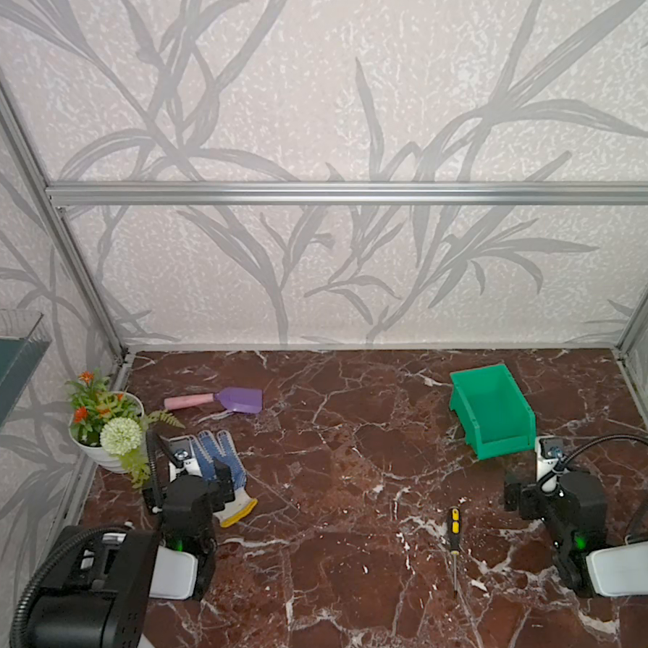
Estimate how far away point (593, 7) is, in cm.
76.9
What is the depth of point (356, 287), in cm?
115.8
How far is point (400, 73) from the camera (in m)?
0.838
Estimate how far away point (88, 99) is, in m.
0.853
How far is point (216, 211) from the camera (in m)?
1.011
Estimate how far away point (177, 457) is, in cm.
79.3
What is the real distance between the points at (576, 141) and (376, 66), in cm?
37.1
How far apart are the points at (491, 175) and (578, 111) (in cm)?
16.4
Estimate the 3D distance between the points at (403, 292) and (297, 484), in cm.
47.8
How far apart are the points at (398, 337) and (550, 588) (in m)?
0.632
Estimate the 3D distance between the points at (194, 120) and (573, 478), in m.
0.826
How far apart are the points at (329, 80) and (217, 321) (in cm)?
56.6
